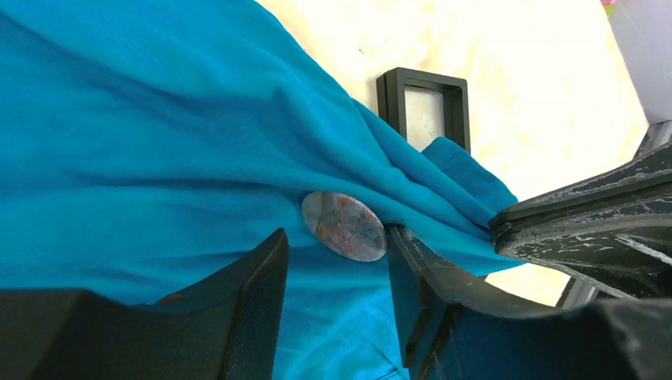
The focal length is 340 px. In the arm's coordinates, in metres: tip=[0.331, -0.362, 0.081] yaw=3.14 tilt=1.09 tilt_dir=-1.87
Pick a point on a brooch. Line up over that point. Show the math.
Brooch: pixel (345, 226)
Going straight down, the gripper lands at: (341, 234)
Offset right in the image ≈ -0.001 m
Offset up in the image ≈ 0.004 m
Image right, in the arm's axes = (cos(yaw), sin(yaw)) = (cos(3.14), sin(3.14)) = (-1.000, 0.002)
Image up, in the arm's axes = (-sin(yaw), cos(yaw)) = (-0.002, -1.000)
Move = offset right · image right + offset up · image up = -0.001 · (-1.000, 0.002) + 0.004 · (-0.002, -1.000) = (0.001, -0.004) m
New position = tip + move = (0.331, -0.362) + (0.001, -0.004) = (0.332, -0.366) m
Distance to move = √(0.001² + (-0.004)²) = 0.004 m
Lined up to begin with (within 0.02 m)? 0.004 < 0.02, so yes
